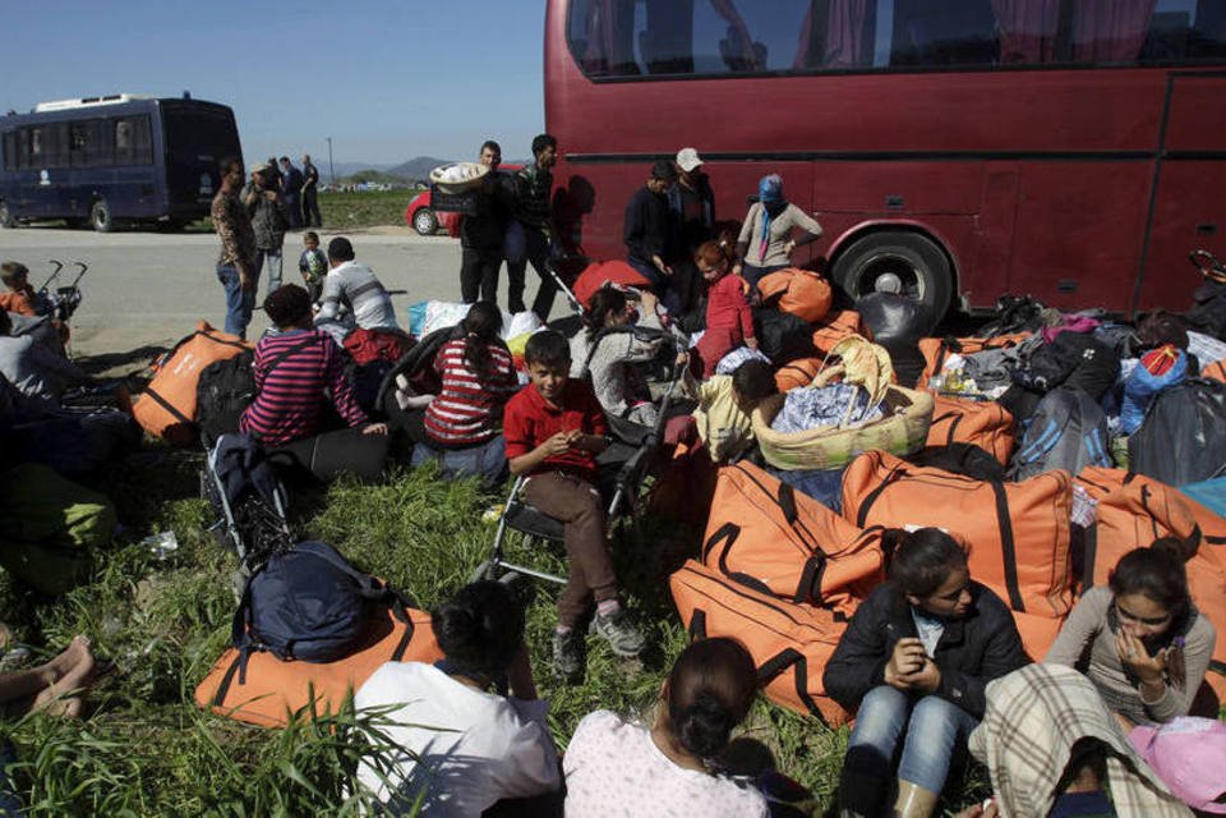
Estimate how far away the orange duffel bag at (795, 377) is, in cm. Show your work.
Endpoints: (774, 378), (822, 362)
True span ≈ 33.1 cm
Span in the image = √((822 − 774)² + (378 − 362)²) = 51 px
Focal length ≈ 880 px
Depth = focal length × true span / span in the image = 880 × 33.1 / 51 = 571.1 cm
